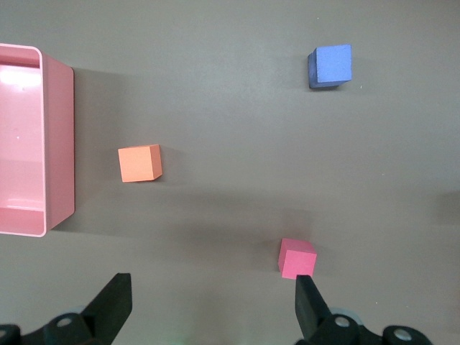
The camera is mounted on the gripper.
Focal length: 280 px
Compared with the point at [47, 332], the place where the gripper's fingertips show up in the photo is higher.
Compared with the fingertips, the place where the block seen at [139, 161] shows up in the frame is higher.
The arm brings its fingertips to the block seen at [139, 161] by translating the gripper 15.7 centimeters left, 5.8 centimeters up and 34.5 centimeters forward.
